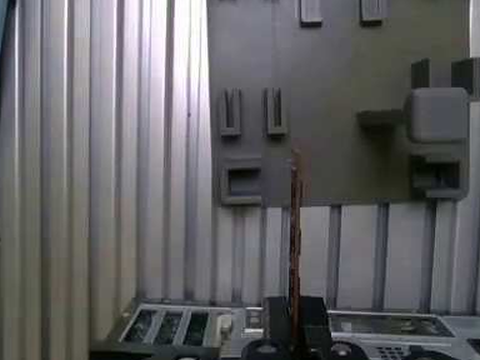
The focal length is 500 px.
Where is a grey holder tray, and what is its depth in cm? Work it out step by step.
Position in the image: (341, 63)
Endpoints: (211, 70), (478, 63)
Span in the image = sqrt((478 - 211)^2 + (70 - 63)^2) = 267 px
Physical span ≈ 19.8 cm
Depth = focal length * physical span / span in the image = 500 * 19.8 / 267 = 37.1 cm
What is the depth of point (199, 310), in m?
0.392
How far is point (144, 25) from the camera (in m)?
0.392
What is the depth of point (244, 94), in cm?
38.9
